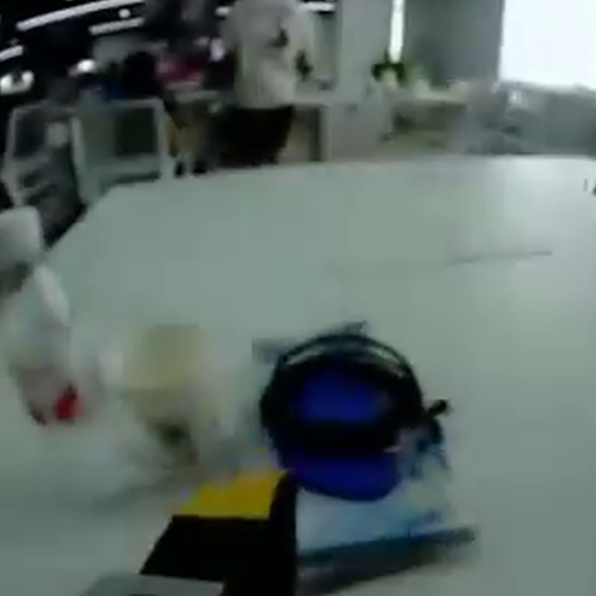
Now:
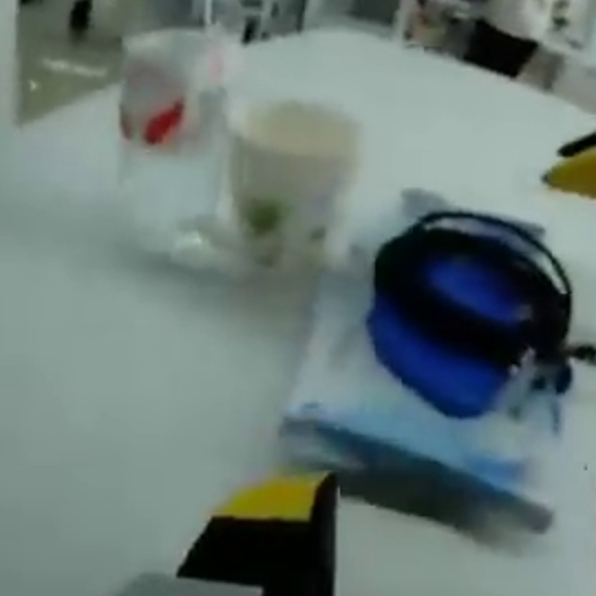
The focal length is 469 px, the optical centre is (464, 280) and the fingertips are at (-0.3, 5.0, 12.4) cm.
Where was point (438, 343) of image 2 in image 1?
[336, 456]
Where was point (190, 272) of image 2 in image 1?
[134, 494]
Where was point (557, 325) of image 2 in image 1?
[412, 401]
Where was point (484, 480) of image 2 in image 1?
[414, 533]
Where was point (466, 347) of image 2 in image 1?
[357, 449]
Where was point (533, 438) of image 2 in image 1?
[434, 485]
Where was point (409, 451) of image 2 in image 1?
[352, 543]
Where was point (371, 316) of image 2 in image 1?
[281, 460]
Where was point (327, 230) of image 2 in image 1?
[217, 410]
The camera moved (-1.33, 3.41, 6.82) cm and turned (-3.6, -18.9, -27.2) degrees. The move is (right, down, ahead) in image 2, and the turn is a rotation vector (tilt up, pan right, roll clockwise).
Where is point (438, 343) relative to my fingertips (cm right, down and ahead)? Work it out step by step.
Same point in image 1: (336, 456)
Lens distortion: too large to triangulate
Depth by eye ≈ 21.4 cm
Right of the camera = (x − centre x) × depth ÷ focal length = (438 − 464) × 21.4 ÷ 469 = -1.2 cm
Down from the camera = (y − centre y) × depth ÷ focal length = (343 − 280) × 21.4 ÷ 469 = 2.9 cm
Offset = (right, down, depth) − fingertips = (-1.2, 2.9, 21.4) − (-0.3, 5.0, 12.4) = (-0.9, -2.1, 9.0) cm
Between the fingers? no
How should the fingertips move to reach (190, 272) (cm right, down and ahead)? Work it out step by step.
Same point in image 1: (134, 494)
Lens distortion: too large to triangulate
Depth by eye ≈ 21.2 cm
Right of the camera ≈ -14.1 cm
Down from the camera ≈ -0.4 cm
Offset = (right, down, depth) − fingertips = (-14.1, -0.4, 21.2) − (-0.3, 5.0, 12.4) = (-13.8, -5.4, 8.8) cm
Between the fingers? no
